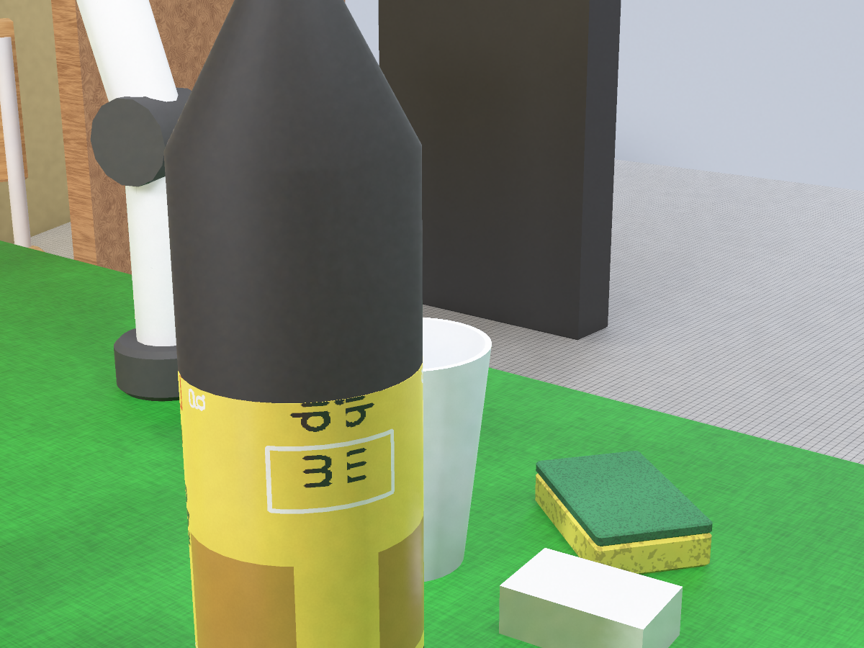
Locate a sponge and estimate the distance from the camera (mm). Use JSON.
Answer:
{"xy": [623, 513], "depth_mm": 638}

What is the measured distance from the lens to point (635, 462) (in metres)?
0.70

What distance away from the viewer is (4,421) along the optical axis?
82.4 cm

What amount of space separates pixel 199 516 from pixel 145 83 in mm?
435

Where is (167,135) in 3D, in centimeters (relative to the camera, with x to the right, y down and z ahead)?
(-16.7, -11.8, 80.4)

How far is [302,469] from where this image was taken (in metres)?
0.43

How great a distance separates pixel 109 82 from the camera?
32.15 inches

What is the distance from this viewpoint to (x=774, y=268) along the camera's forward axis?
3880 millimetres

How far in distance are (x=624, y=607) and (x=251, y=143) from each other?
272 mm

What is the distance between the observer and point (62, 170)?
14.544ft

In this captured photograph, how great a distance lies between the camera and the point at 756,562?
640mm

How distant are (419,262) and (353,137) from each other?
0.186ft

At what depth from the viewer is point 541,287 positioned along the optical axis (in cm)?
324.0

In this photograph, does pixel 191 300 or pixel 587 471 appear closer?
pixel 191 300

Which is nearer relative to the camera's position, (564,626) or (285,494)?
(285,494)

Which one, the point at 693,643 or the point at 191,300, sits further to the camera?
the point at 693,643

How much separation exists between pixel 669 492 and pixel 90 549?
0.30 m

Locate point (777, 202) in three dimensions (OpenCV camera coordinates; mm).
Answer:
(1298, -455, 4792)
